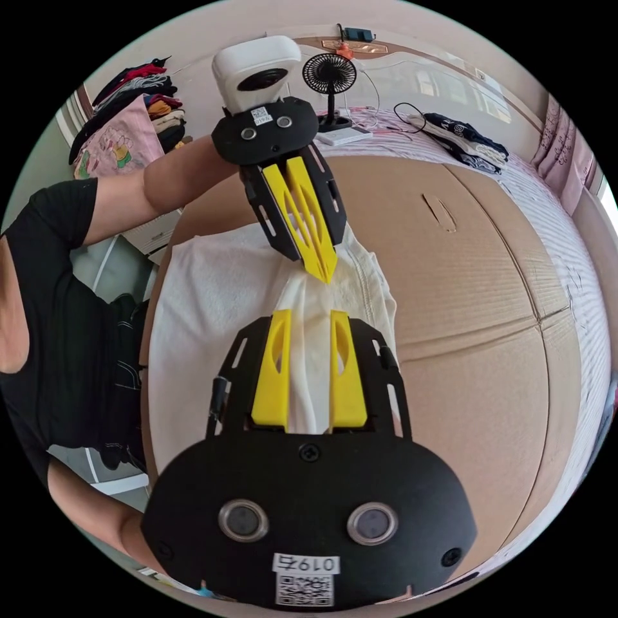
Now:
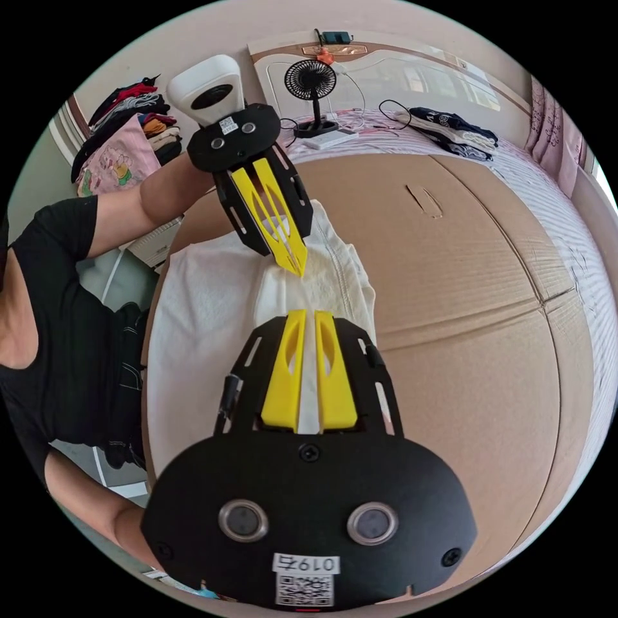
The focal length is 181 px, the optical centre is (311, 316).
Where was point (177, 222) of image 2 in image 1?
[178, 211]
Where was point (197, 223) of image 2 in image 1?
[202, 213]
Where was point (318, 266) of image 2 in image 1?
[341, 274]
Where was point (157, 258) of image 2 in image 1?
[152, 245]
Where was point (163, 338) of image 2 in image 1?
[166, 339]
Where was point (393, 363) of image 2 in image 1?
[409, 373]
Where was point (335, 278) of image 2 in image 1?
[358, 287]
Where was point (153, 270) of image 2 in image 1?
[147, 258]
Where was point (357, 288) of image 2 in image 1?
[380, 299]
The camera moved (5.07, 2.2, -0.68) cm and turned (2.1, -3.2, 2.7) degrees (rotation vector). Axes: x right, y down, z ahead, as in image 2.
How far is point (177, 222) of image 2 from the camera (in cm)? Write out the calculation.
Same point in image 1: (178, 211)
Lens distortion: too large to triangulate
Estimated depth ~ 101.3 cm
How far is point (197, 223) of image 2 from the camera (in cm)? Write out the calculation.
Same point in image 1: (202, 213)
Lens distortion: too large to triangulate
Estimated depth ~ 48.8 cm
